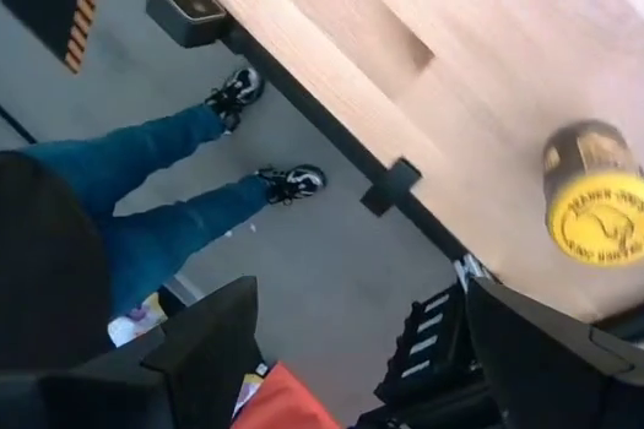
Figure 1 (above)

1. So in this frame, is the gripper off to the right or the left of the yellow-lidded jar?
Left
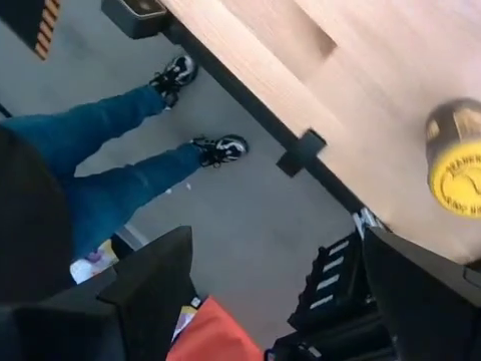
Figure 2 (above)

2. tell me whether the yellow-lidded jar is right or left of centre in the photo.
Right
